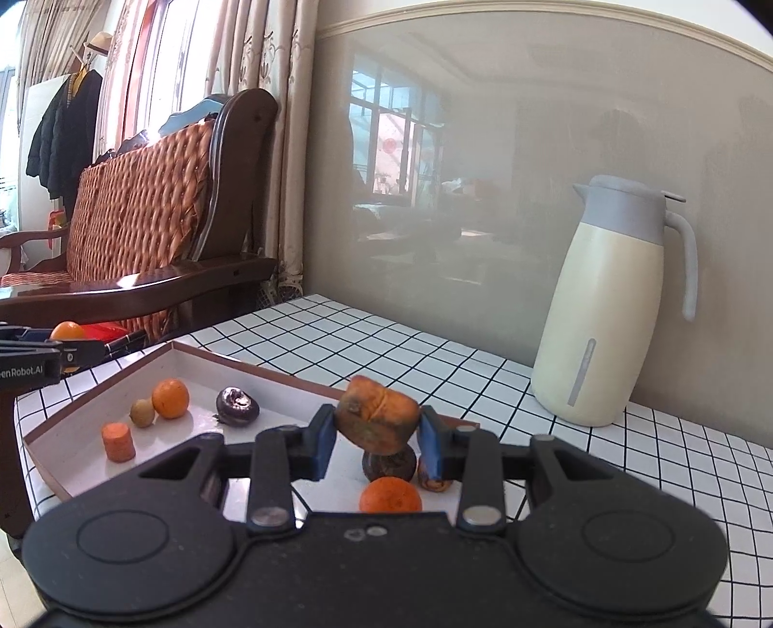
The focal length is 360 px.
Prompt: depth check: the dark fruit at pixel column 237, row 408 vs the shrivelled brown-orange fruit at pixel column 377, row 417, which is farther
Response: the dark fruit

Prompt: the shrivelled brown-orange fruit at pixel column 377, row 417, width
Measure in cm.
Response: approximately 2.9 cm

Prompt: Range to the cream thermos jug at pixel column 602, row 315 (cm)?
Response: approximately 31.1 cm

